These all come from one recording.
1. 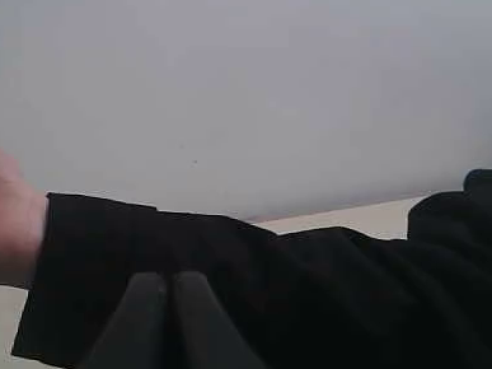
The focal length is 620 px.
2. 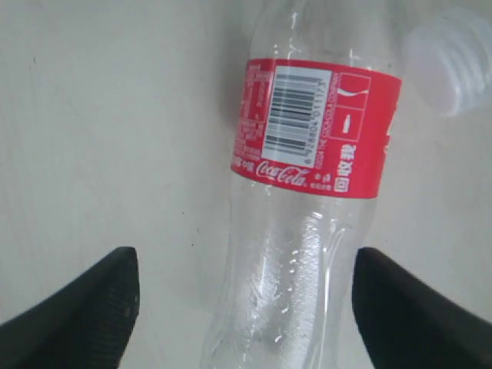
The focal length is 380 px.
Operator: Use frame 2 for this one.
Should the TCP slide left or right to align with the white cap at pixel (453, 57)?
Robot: Right
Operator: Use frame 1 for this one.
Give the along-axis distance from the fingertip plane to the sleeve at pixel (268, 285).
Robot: 150 mm
